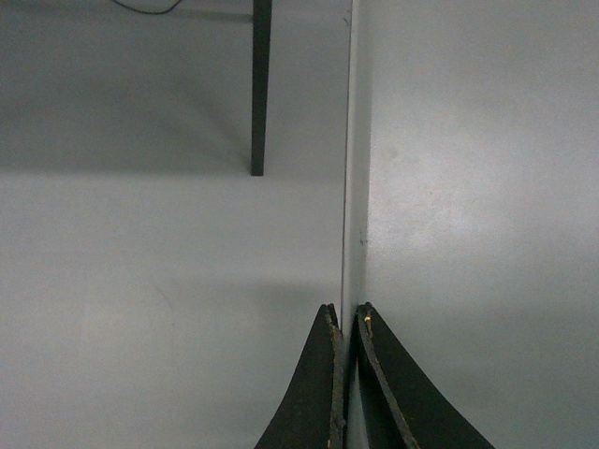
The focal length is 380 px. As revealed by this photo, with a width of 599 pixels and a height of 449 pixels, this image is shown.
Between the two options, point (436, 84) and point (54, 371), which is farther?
point (54, 371)

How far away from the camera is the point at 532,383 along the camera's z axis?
0.359 feet

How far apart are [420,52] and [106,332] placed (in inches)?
36.08

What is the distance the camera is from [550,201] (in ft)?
0.389

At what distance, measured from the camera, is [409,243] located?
102mm

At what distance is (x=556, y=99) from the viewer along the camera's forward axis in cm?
12.2

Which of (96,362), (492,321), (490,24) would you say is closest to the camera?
(492,321)

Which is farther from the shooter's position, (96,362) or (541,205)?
(96,362)

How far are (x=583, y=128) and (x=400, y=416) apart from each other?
0.388ft

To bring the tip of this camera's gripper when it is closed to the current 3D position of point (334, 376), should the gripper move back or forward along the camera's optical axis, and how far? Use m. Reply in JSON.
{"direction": "back", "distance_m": 0.026}

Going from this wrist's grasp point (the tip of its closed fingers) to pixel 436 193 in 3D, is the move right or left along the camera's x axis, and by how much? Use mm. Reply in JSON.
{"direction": "right", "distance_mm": 28}

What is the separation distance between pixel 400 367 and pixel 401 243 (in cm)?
3.7

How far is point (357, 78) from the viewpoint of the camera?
0.385 feet

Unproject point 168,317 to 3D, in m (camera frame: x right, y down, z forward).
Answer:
(-0.326, 0.196, 0.879)

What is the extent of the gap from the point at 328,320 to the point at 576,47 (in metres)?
0.128

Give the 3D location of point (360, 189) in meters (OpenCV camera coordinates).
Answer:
(0.015, -0.013, 0.112)

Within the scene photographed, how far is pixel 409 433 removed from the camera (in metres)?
0.062

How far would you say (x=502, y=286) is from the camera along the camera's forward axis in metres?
0.109

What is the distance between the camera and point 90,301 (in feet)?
3.041

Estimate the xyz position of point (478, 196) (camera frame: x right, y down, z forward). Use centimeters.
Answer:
(5.0, -1.1, 11.2)

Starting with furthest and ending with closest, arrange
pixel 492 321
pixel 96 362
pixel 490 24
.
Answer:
pixel 96 362 > pixel 490 24 > pixel 492 321

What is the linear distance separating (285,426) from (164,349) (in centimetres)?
86.7

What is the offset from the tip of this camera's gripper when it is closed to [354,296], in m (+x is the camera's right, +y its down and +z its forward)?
(0.004, -0.004, 0.010)

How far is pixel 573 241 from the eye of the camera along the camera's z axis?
11.9 cm

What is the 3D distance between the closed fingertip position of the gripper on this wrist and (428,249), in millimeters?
30

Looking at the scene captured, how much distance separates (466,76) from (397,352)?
0.093 m

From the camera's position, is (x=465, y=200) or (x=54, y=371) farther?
(x=54, y=371)
